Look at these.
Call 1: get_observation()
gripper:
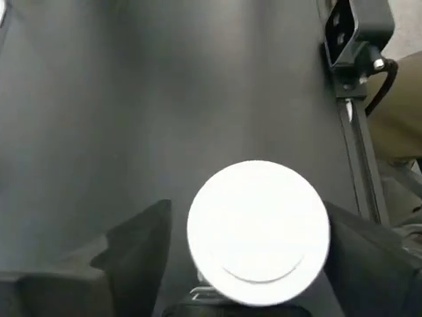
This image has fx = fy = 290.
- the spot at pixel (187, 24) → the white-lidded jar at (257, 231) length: 227 millimeters
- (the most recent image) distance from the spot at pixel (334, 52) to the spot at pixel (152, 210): 187 millimeters
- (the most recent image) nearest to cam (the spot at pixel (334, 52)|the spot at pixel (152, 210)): The spot at pixel (152, 210)
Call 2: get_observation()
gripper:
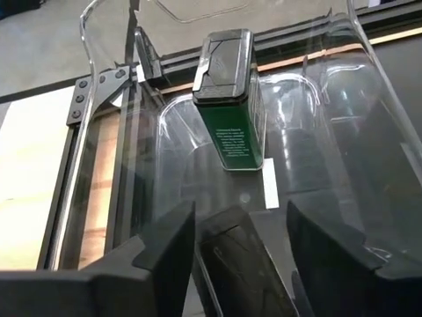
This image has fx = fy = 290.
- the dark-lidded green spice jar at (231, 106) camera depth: 159 millimeters
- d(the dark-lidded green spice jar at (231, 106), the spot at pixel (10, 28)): 3014 millimeters
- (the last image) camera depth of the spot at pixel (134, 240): 72 millimeters
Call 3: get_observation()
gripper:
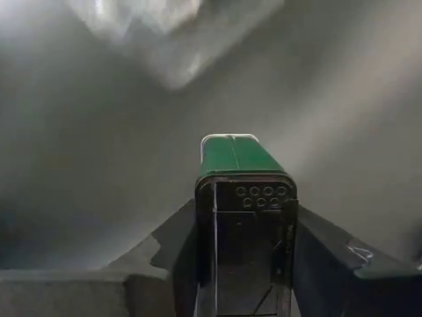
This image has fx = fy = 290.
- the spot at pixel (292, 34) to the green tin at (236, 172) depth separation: 216 millimeters
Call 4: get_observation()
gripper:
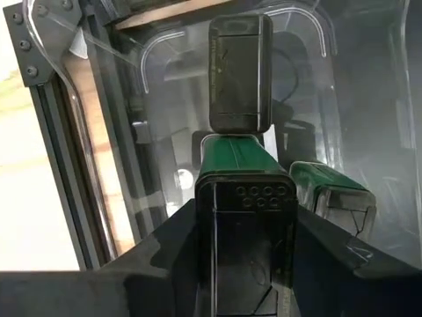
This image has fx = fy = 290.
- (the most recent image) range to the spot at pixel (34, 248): 273 millimeters
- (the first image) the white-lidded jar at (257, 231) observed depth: 84 millimeters
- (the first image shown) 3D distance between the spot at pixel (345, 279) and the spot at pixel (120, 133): 188 millimeters
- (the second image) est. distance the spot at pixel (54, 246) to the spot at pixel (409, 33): 353 millimeters
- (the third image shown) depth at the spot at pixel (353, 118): 295 millimeters
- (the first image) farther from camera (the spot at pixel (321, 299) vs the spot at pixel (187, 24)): The spot at pixel (187, 24)
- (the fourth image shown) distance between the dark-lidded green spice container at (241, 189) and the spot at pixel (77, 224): 211 millimeters
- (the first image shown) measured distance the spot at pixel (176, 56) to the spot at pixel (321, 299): 213 millimeters
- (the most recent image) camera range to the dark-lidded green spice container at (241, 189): 83 millimeters
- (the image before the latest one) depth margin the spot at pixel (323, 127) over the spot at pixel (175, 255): 232 millimeters
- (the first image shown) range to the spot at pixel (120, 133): 224 millimeters
